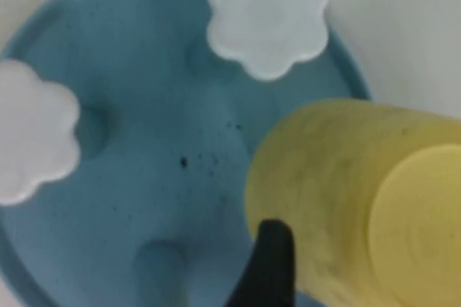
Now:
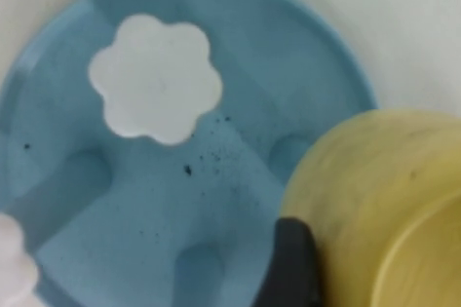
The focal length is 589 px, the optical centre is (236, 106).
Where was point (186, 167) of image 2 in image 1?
[183, 159]
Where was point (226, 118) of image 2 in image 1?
[237, 126]
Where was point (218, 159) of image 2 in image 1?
[217, 162]
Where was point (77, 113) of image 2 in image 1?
[96, 68]
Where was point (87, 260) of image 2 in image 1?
[49, 219]
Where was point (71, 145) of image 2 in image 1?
[78, 98]
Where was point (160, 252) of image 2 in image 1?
[126, 236]
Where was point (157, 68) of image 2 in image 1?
out of view
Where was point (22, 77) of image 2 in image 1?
[57, 15]
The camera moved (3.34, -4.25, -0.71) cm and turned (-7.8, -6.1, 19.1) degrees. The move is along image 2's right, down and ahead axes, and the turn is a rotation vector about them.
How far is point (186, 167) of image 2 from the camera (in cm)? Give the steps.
Match in image 1: (183, 159)
Lens distortion: small
With the camera's turn undone = (183, 159) rotated by (7.8, 6.1, -19.1) degrees = (252, 84)
Shift in y = 84 - 167 = -83 px
Pixels from centre = 84 - 106 = -22 px
Depth = (focal length * move down - pixels from centre * move ahead) / shift = (589 * (-4.25) - (-22) * (-0.71)) / (-83) = (-2503.25 - 15.62) / (-83) = -2518.87 / (-83) = 30.3 cm
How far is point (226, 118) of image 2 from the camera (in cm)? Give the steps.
Match in image 1: (237, 126)
Lens distortion: small
With the camera's turn undone = (237, 126) rotated by (7.8, 6.1, -19.1) degrees = (292, 35)
Shift in y = 35 - 118 = -83 px
Pixels from centre = 35 - 106 = -71 px
Depth = (focal length * move down - pixels from centre * move ahead) / shift = (589 * (-4.25) - (-71) * (-0.71)) / (-83) = (-2503.25 - 50.41) / (-83) = -2553.66 / (-83) = 30.8 cm
